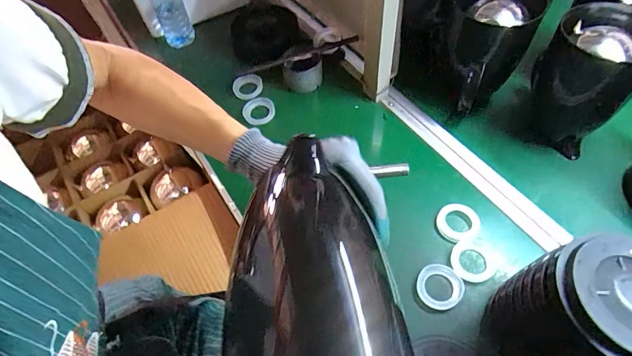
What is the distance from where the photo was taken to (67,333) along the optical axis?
262mm

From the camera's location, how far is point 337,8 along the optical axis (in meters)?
0.812

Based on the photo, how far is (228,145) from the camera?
355 mm

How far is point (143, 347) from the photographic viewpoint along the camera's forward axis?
376mm

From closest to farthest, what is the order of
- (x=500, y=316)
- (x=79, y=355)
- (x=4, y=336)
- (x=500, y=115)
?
(x=4, y=336)
(x=79, y=355)
(x=500, y=316)
(x=500, y=115)

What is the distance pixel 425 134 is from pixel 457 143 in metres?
0.057

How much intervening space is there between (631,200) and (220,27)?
92.1 cm

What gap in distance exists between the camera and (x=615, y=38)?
1.693 ft

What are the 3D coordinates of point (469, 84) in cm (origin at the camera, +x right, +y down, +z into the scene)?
(25.9, -15.7, 63.2)

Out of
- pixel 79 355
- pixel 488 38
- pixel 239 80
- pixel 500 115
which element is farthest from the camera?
pixel 239 80

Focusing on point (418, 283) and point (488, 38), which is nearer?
point (418, 283)

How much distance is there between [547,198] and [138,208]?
72.1 centimetres

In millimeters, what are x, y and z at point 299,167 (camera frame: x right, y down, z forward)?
(-12, -8, 284)

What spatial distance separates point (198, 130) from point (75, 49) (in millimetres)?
116

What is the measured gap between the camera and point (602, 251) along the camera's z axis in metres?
0.350

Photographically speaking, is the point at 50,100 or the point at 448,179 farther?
the point at 448,179

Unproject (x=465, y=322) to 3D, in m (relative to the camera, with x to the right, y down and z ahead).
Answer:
(0.190, 0.184, 0.479)

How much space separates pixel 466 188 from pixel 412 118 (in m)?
0.164

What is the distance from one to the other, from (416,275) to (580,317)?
7.99 inches

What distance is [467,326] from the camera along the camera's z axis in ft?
1.560

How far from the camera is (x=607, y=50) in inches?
20.44

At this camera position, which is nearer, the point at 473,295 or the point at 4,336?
the point at 4,336

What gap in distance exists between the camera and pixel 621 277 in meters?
0.340
